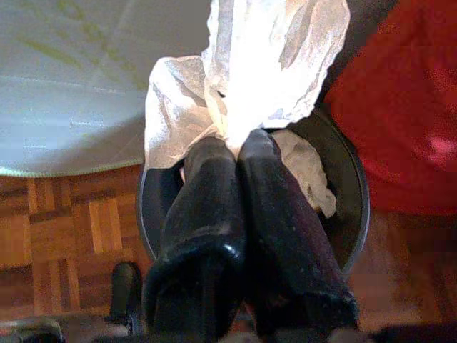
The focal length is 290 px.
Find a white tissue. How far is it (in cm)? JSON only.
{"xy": [270, 53], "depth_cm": 9.0}
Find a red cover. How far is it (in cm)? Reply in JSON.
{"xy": [393, 99], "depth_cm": 23.8}
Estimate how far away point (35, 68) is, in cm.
27.9
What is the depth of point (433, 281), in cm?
62.3
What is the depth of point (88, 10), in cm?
22.0
